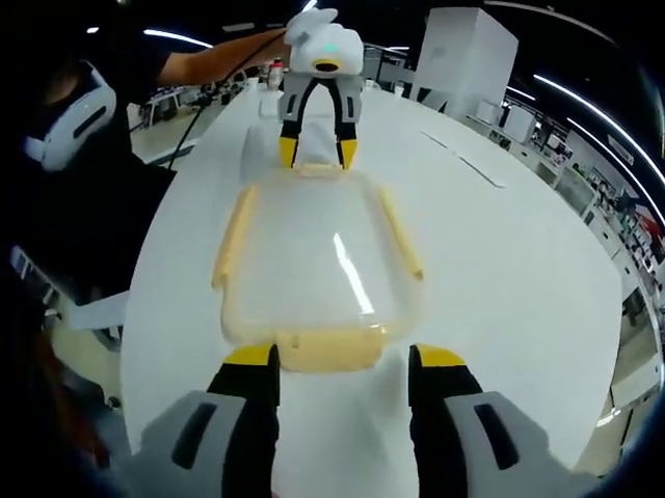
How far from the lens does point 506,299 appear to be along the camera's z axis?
169 mm

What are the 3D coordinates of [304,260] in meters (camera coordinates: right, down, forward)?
(-0.030, 0.006, 0.170)

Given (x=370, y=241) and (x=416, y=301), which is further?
(x=370, y=241)

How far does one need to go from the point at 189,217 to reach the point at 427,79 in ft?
12.473

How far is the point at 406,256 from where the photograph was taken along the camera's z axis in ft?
0.594

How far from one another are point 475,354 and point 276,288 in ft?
0.511

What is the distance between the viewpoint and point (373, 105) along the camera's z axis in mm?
768

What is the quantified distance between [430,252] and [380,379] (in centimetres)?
12.6

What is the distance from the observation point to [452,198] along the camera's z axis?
0.279 metres

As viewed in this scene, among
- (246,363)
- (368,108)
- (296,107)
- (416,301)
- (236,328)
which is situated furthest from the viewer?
(368,108)

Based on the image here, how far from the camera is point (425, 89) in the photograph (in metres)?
2.267

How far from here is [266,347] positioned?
10.0 centimetres

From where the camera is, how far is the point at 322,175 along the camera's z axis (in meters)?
0.262

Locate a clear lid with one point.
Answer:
[313,258]

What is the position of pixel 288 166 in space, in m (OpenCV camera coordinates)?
(-0.068, -0.106, 0.247)

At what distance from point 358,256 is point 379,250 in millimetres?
21

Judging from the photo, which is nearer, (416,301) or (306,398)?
(306,398)

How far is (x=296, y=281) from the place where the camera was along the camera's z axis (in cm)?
15.6

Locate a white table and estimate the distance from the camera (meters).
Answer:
(520, 258), 0.214 meters
